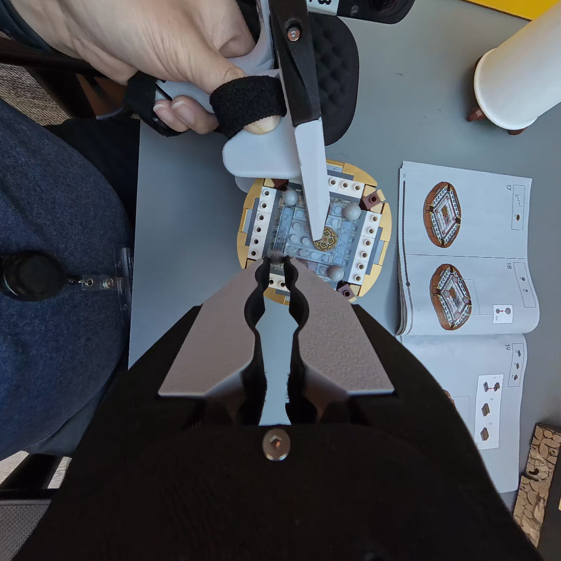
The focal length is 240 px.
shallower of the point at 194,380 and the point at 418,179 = point at 194,380
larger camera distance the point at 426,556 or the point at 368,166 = point at 368,166
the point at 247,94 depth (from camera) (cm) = 12.3
